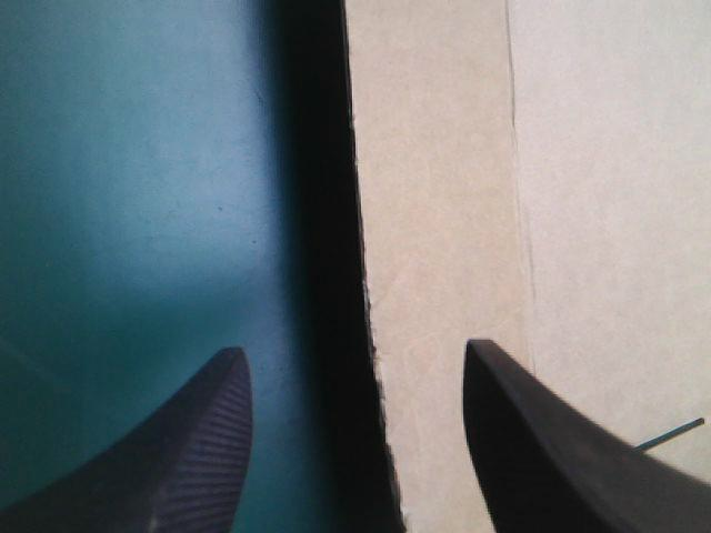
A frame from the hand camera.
Please estimate the fingertips' distance from the teal-green table cover at (133, 199). Give it in millimetres. Tell me briefly.
=> 93 millimeters, roughly.
